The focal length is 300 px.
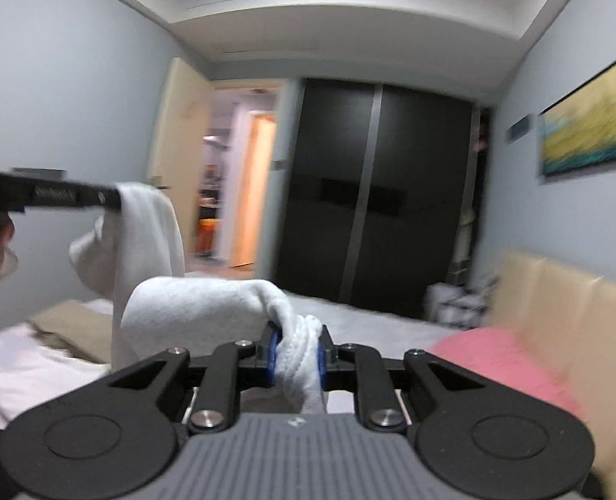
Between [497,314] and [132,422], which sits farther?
[497,314]

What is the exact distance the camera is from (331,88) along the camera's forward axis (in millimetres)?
2363

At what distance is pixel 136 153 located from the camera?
1977mm

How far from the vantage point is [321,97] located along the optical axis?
2389 millimetres

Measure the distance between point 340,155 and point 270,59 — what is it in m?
1.134

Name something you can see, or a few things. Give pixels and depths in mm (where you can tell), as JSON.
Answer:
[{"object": "tan garment", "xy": [70, 329], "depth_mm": 727}, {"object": "white towel-like garment", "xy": [205, 304]}]

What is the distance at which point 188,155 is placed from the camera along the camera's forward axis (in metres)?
2.467

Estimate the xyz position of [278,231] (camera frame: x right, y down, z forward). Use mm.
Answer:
(-255, -157, 2623)

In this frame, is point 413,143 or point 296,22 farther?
point 413,143

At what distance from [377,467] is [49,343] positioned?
1.042 metres

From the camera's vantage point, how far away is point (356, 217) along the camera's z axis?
2.467 m

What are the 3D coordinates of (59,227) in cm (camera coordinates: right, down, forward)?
(-158.9, -15.8, 148.2)

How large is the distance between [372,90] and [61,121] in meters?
2.347

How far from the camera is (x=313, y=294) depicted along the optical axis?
2.618 m

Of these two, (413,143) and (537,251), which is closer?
(537,251)

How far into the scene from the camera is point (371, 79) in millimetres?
2250

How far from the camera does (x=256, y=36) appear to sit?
79.64 inches

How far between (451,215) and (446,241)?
0.712ft
